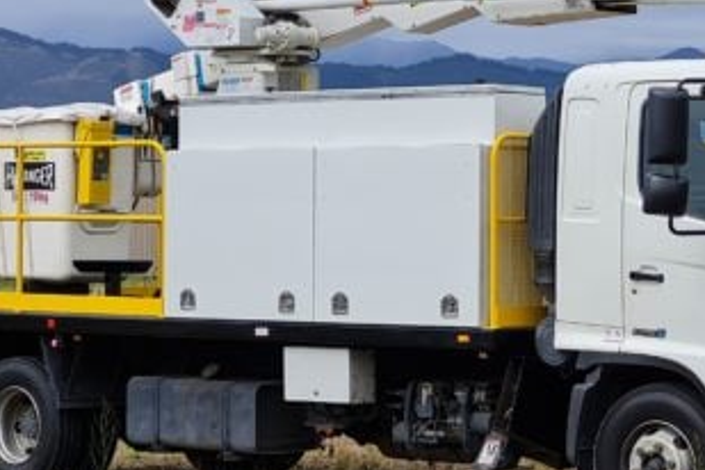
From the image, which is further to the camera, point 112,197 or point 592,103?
point 112,197

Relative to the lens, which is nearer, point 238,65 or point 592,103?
point 592,103

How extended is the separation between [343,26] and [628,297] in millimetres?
4091

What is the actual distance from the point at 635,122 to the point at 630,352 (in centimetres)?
134

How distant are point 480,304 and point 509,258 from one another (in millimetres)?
359

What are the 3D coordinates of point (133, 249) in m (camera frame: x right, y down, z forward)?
(-1.57, 0.11, 17.30)

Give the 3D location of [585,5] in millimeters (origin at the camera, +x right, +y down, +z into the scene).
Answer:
(1485, -1464, 15221)

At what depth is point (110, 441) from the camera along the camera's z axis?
1735 centimetres

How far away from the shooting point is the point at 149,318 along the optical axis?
53.9 ft

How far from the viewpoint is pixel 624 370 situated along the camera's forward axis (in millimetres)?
14098

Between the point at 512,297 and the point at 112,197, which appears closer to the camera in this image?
the point at 512,297

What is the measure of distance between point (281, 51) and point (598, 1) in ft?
10.00

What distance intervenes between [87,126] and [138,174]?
496 mm

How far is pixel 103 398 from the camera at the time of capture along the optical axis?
17297mm

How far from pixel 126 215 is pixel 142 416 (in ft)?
4.62

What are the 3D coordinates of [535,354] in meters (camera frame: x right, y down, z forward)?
(1.12, 0.73, 14.65)

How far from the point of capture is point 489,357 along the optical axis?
14844 mm

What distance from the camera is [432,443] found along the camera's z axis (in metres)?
15.3

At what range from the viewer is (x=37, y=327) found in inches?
678

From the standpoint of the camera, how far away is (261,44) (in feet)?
56.9

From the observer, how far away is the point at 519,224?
14579 millimetres
